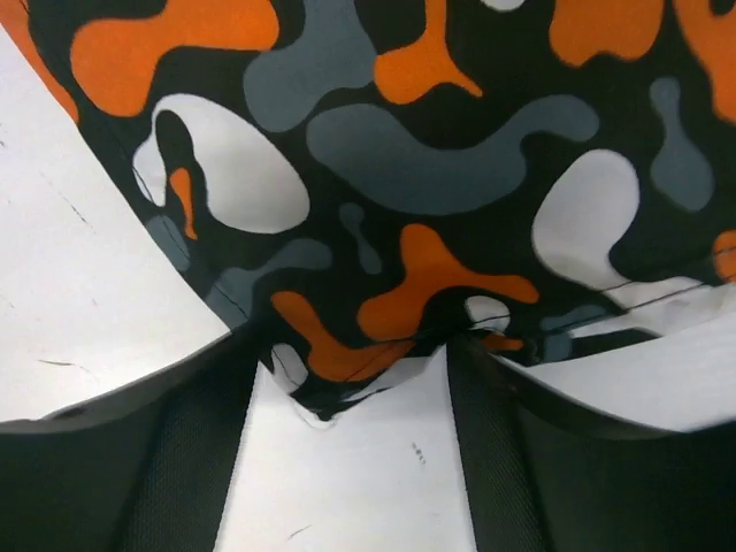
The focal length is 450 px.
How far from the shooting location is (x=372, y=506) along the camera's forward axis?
0.189 metres

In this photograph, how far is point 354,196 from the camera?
0.118 metres

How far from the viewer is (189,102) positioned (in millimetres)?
113

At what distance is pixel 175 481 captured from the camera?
0.085m

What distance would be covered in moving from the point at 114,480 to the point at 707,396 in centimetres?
16.9

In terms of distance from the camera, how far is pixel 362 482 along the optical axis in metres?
0.183

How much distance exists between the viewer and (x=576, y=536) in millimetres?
60

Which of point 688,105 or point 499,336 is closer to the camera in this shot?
point 688,105

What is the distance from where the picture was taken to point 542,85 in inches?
3.98

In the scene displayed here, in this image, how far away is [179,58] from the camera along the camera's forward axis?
108 mm

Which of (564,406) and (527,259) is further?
(527,259)

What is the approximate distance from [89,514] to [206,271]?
0.085m

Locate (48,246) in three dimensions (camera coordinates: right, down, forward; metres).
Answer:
(-0.112, -0.012, 0.152)

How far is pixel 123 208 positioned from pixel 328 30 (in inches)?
3.48

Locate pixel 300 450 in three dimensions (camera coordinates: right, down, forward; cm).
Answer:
(-2.9, 6.9, 18.0)

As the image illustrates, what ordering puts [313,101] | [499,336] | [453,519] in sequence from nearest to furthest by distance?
1. [313,101]
2. [499,336]
3. [453,519]

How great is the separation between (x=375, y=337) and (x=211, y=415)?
5.2 cm

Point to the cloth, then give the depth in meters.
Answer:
[438, 148], 0.110 meters
